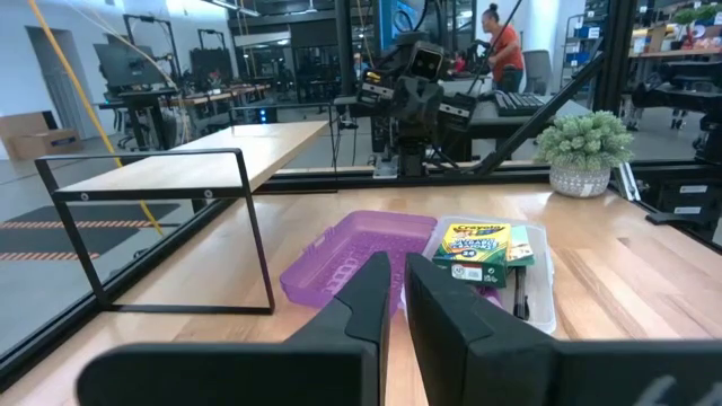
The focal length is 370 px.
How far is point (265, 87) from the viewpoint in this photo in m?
3.906

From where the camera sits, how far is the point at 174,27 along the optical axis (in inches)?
145.37

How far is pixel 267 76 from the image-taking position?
387.3 cm

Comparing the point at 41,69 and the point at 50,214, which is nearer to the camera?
the point at 50,214

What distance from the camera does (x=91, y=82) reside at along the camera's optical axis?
4.042m

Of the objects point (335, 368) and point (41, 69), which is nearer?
point (335, 368)

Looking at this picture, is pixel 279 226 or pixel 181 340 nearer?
pixel 181 340

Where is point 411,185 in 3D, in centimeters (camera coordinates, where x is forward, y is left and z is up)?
(74.7, -9.6, 4.3)

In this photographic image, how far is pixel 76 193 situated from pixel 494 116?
1.030 meters

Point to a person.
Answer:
(503,51)

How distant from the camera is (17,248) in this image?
8.408 feet

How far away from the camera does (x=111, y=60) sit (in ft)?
11.104

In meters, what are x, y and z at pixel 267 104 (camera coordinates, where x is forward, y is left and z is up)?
(3.736, 0.986, 1.049)

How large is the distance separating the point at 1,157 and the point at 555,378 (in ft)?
19.363

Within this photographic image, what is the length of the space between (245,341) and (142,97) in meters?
3.767

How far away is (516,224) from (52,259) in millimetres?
2955

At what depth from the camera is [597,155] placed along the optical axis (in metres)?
0.580

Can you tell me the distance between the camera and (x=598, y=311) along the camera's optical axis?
0.350m
